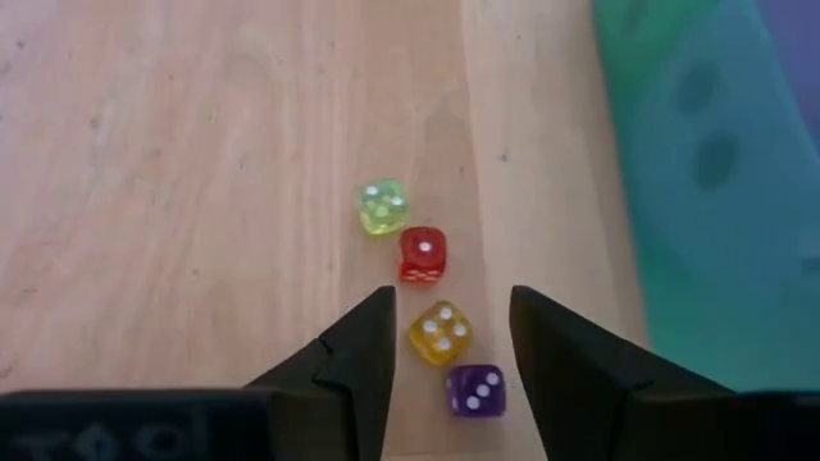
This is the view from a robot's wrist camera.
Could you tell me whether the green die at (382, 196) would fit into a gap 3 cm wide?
Yes.
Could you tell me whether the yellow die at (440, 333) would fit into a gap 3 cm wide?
Yes.
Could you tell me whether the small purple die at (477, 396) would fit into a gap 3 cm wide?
Yes.
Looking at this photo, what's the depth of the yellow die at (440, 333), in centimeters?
Roughly 11.7 cm.
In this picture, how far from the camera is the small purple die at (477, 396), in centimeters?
Roughly 11.1 cm.
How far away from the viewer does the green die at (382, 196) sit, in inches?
Roughly 5.1 in.
